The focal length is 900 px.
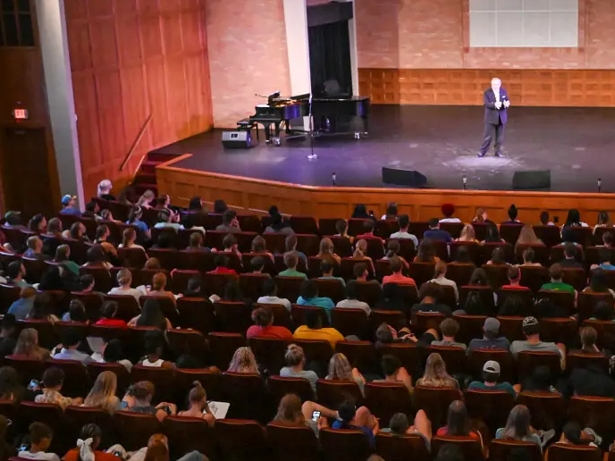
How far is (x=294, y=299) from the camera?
830 centimetres

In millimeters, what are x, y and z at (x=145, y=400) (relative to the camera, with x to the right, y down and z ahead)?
(-1047, 1101, 6133)

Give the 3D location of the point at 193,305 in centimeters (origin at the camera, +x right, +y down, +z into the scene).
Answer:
(-97, 64, 795)

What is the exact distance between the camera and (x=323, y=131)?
1680 cm

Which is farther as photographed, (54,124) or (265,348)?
(54,124)

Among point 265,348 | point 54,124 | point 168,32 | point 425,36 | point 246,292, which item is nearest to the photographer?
point 265,348

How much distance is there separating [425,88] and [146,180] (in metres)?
7.29

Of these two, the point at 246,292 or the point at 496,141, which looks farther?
the point at 496,141

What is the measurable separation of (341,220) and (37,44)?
19.9 ft

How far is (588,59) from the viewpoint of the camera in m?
18.5

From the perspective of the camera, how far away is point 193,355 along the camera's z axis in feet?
24.1

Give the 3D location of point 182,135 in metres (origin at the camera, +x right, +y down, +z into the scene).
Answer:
(-2.33, -1.80, 17.10)

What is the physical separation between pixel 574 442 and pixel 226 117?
13.5 meters

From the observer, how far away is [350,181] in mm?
13237

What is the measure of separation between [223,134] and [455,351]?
10060mm

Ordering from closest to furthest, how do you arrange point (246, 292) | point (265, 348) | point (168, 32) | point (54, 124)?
point (265, 348)
point (246, 292)
point (54, 124)
point (168, 32)

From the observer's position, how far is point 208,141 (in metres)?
16.7

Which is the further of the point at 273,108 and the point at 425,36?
the point at 425,36

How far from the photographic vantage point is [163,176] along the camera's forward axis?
15.0 metres

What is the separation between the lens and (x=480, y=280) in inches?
312

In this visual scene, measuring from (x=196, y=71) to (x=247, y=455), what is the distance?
12.3m

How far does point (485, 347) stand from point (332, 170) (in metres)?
7.50

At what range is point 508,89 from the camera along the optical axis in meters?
19.3
